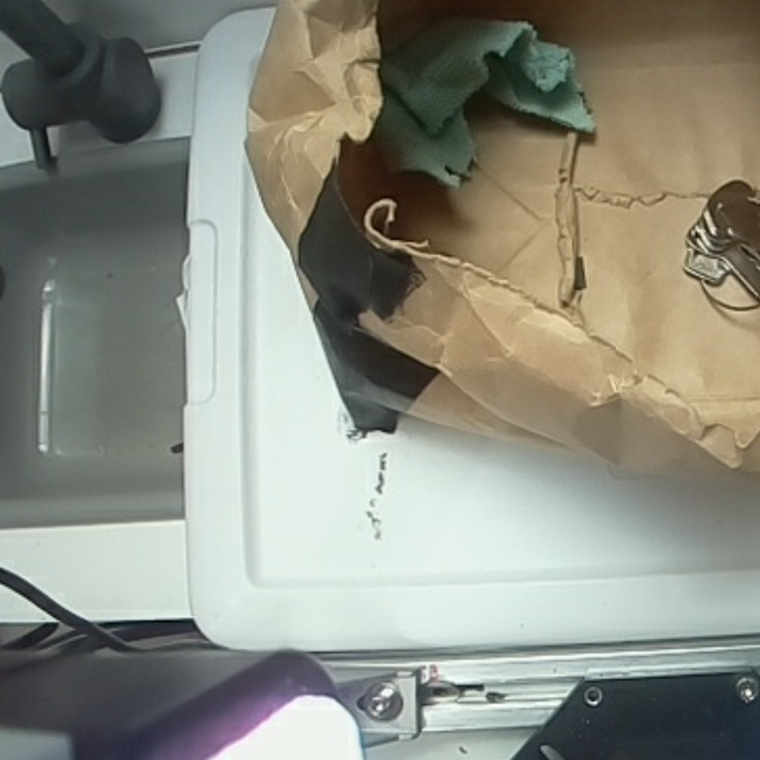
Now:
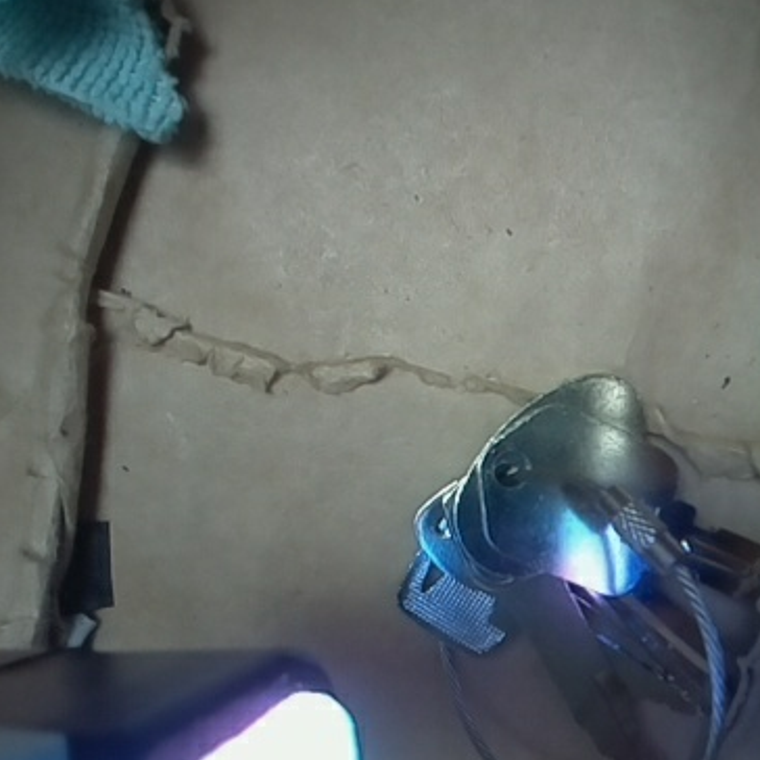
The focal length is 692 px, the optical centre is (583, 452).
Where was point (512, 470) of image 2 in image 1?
[718, 207]
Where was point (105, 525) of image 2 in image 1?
[581, 258]
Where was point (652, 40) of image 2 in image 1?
[726, 82]
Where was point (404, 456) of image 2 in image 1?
[676, 220]
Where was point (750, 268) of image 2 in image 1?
out of view
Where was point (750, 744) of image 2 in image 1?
out of view
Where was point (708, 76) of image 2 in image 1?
[746, 88]
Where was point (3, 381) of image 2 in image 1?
[539, 218]
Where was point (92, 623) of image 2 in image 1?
[580, 293]
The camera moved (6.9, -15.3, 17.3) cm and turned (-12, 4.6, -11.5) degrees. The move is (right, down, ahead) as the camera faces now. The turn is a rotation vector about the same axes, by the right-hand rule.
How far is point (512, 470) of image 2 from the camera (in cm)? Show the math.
Match in image 1: (718, 207)
Lens distortion: small
Corrected for the turn = (718, 207) rotated by (12, -4.6, 11.5) degrees = (737, 65)
Shift in y = 65 - 470 = -405 px
Pixels from centre = 65 - 452 = -387 px
Depth = (focal length * move down - pixels from centre * move ahead) / shift = (692 * (-15.3) - (-387) * 17.3) / (-405) = (-10587.6 - (-6695.1)) / (-405) = -3892.5 / (-405) = 9.6 cm
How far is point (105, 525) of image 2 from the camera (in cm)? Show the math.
Match in image 1: (581, 258)
Lens distortion: too large to triangulate
Estimated depth: about 9.8 cm
